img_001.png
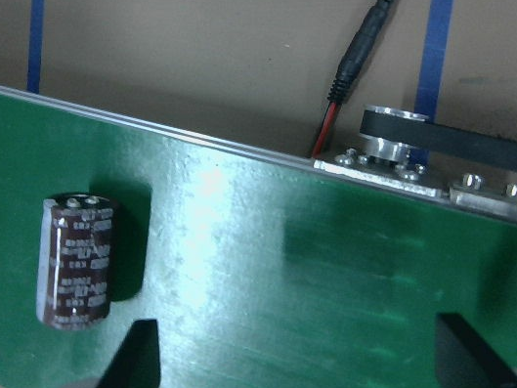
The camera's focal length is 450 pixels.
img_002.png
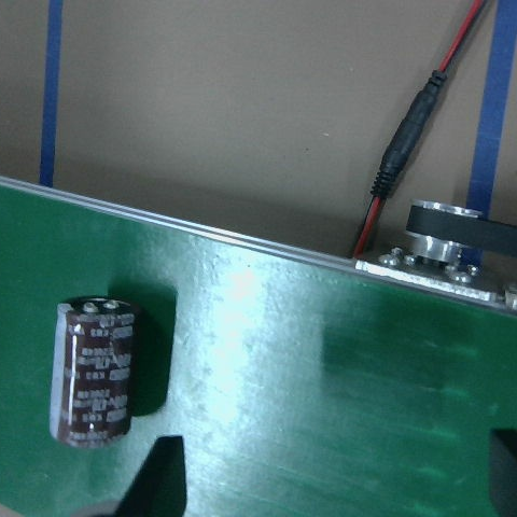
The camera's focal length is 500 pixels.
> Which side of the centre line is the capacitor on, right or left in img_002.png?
Left
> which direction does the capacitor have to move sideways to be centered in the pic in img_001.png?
Right
